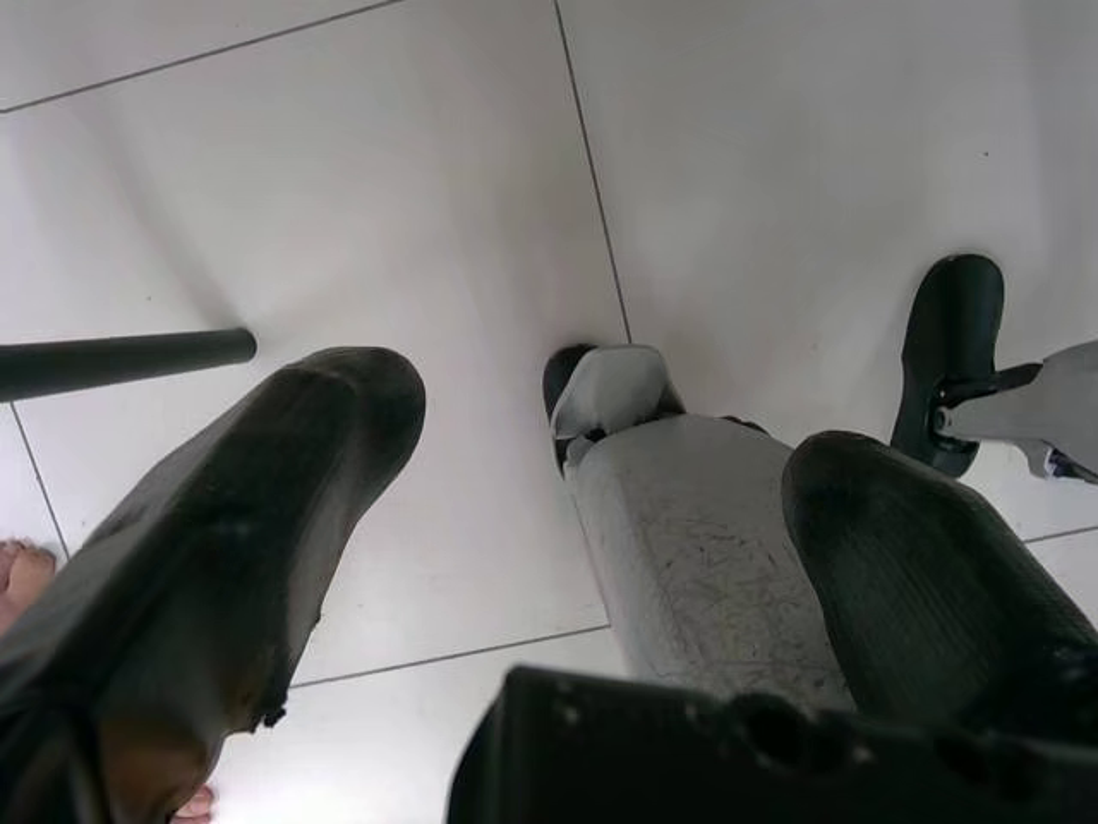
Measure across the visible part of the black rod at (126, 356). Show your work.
Physical size ≈ 2.9 cm
Endpoints: (124, 337), (129, 381)
Size in pixels = √((129 − 124)² + (381 − 337)²) = 44 px
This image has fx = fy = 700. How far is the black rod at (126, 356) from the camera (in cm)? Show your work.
Distance = focal length × physical size / size in pixels = 700 × 2.9 / 44 = 46.1 cm
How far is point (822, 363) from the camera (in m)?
0.582
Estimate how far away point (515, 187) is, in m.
0.568
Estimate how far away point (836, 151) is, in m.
0.554
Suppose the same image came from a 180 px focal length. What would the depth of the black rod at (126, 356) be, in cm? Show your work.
Distance = focal length × physical size / size in pixels = 180 × 2.9 / 44 = 11.9 cm
